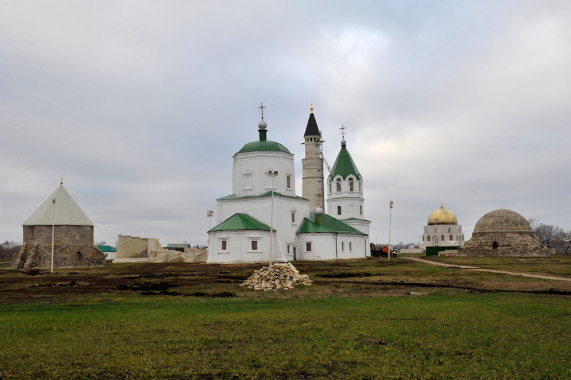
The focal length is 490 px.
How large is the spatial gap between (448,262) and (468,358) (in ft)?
130

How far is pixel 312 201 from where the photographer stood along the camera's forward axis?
7044 cm

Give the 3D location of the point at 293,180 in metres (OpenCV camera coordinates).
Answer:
(0.87, -1.10, 55.72)

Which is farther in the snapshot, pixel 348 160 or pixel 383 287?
pixel 348 160

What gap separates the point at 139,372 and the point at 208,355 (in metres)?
1.38

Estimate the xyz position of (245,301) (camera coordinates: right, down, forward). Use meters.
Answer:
(-1.39, 3.90, 17.17)

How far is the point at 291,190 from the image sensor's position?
182ft

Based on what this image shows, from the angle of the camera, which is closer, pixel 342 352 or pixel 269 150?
pixel 342 352

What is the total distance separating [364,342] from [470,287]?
12966mm

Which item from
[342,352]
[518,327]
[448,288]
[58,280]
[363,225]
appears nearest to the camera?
[342,352]

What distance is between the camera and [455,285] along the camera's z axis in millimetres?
21734

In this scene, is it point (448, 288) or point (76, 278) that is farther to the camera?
point (76, 278)

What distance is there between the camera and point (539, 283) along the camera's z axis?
21766 mm

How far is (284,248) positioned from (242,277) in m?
22.1

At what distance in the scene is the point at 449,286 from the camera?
2142cm

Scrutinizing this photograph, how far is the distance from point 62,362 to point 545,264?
36.6 metres

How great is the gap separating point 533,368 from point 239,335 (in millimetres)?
5493

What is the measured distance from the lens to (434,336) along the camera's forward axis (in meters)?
9.88

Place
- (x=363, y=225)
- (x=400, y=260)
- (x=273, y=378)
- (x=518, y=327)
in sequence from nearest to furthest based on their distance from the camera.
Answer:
(x=273, y=378) < (x=518, y=327) < (x=400, y=260) < (x=363, y=225)

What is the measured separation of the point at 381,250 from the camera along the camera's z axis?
222 ft

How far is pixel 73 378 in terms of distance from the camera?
7168 millimetres

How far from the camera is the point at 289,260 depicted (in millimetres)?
50344

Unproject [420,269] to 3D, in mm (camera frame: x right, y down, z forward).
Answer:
(9138, 5374, 33250)
